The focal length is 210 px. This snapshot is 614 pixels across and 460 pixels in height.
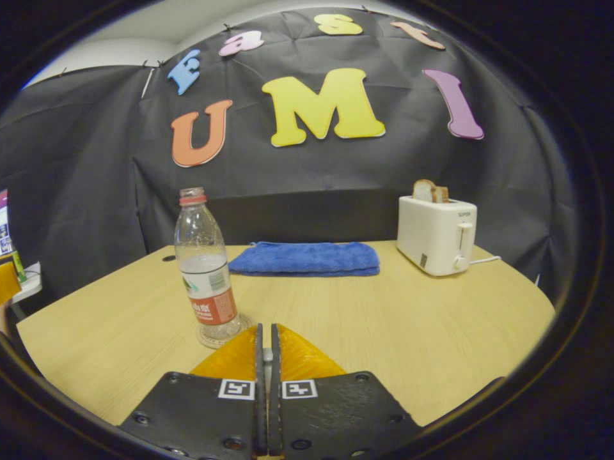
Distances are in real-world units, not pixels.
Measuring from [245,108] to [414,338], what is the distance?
2.865 ft

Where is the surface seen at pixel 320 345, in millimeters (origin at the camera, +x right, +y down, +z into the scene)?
(24, 166, 225)

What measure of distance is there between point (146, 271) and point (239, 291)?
0.34m

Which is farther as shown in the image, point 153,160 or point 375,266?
point 153,160

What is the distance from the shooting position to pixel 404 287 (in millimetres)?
355

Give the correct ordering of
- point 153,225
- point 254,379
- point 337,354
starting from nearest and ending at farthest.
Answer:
1. point 254,379
2. point 337,354
3. point 153,225

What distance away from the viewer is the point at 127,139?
2.086 ft

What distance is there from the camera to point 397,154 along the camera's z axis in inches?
20.70

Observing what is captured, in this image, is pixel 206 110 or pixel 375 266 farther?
pixel 206 110

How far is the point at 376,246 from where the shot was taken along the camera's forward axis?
602mm

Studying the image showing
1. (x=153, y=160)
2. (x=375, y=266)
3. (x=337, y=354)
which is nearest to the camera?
(x=337, y=354)

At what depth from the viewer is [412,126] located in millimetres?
482

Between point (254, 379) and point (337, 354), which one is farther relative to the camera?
point (337, 354)

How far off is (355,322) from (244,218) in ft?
1.78

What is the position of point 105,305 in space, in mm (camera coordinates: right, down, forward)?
(-420, 188, 246)

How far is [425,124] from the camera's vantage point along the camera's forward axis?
0.46m

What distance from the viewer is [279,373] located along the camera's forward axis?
0.252 ft

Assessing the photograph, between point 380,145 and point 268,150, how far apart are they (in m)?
0.36

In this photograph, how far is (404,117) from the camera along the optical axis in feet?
1.58

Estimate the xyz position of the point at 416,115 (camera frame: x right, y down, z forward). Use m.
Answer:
(0.354, -0.386, 0.464)

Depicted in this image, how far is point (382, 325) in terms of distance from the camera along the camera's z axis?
25.4 centimetres

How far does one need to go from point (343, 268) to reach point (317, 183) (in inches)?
12.39

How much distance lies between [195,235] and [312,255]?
341mm
